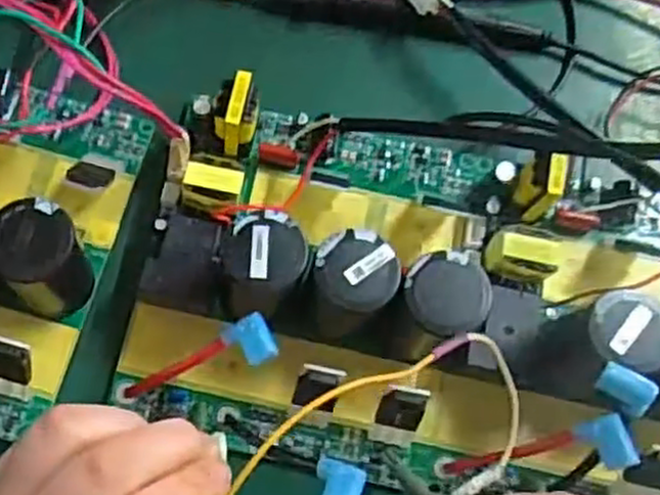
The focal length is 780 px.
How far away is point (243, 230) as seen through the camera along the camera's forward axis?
0.847 feet

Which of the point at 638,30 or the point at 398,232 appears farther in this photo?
the point at 638,30

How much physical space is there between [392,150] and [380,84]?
3.4cm

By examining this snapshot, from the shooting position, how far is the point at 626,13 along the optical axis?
38.7 cm

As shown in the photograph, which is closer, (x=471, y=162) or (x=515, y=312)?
(x=515, y=312)

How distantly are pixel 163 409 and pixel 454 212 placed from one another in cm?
13.9

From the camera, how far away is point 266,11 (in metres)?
0.35

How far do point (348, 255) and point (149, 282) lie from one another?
75mm

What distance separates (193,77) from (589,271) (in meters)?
0.18

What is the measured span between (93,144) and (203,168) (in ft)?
0.17

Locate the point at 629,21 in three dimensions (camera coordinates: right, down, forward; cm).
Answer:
(13.9, -10.6, 38.7)

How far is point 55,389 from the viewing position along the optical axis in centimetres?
27.9

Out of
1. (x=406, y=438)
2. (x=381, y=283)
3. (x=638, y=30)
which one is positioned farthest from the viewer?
(x=638, y=30)

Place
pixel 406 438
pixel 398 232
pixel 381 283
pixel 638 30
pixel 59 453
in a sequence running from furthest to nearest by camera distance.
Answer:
pixel 638 30 > pixel 398 232 > pixel 406 438 > pixel 381 283 > pixel 59 453

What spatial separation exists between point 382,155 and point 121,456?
165mm

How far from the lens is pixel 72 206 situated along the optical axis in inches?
11.94

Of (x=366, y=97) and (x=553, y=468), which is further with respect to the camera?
(x=366, y=97)

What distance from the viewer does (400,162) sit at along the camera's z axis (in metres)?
0.33

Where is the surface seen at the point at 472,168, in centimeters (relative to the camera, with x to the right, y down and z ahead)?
(5.8, -3.3, 33.3)

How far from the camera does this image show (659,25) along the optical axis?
0.38 meters

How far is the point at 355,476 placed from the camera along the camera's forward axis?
0.798 feet

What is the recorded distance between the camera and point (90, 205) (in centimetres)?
30.5

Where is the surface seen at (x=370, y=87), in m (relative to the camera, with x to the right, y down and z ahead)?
(0.017, -0.070, 0.345)
